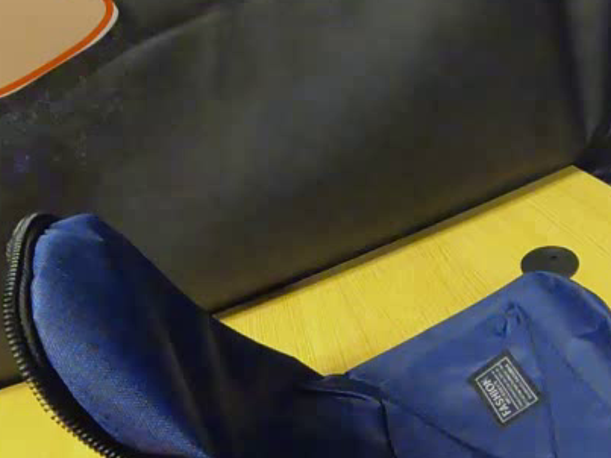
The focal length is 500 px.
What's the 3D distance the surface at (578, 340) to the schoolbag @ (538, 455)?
Roughly 8.7 centimeters.
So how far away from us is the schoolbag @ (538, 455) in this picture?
22.1 centimeters from the camera.
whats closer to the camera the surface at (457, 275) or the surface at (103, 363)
The surface at (103, 363) is closer to the camera.
